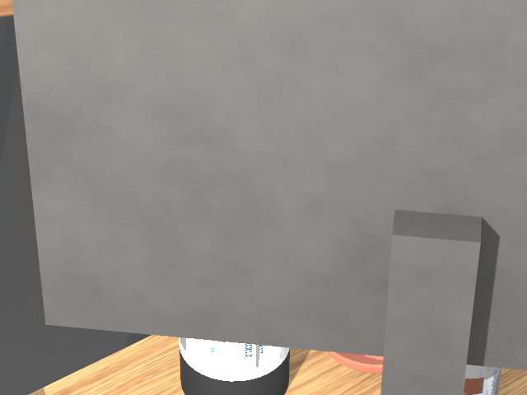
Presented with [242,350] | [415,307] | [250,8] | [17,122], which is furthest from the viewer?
[17,122]

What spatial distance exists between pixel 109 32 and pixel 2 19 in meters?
1.961

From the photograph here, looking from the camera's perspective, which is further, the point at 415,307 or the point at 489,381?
the point at 489,381

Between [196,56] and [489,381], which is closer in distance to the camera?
[196,56]

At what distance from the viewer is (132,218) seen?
105.1 cm

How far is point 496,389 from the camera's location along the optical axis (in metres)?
1.246

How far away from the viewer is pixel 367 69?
37.64 inches

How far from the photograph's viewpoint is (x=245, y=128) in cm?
99.4

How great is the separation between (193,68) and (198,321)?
0.208m

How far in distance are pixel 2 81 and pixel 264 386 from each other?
1.572 m

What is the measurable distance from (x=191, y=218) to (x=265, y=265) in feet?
0.197

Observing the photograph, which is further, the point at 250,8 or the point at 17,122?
the point at 17,122

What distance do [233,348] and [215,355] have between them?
0.057ft

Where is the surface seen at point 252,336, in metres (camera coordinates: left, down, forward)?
(0.008, 0.096, 1.102)

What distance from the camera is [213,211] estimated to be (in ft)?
3.406

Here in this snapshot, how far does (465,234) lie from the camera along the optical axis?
998 millimetres

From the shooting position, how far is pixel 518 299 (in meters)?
1.050

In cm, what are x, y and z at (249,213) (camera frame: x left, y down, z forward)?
(0.9, 1.0, 103.5)

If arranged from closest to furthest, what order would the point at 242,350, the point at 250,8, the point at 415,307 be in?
the point at 250,8, the point at 415,307, the point at 242,350

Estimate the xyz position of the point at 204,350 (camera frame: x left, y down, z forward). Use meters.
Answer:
(0.045, 0.118, 1.223)

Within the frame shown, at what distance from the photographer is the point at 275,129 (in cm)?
99.2

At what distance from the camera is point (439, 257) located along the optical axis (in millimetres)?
1003

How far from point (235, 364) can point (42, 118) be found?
302mm
